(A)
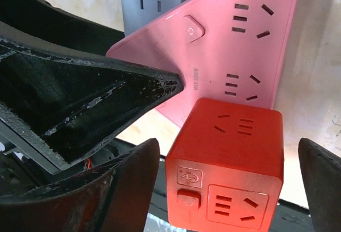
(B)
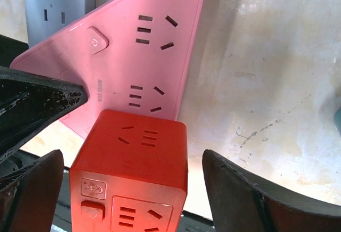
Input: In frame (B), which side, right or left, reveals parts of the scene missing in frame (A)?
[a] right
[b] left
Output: a
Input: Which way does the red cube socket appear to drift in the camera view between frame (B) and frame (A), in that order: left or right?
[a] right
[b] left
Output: a
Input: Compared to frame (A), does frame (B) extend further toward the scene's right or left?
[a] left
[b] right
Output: b
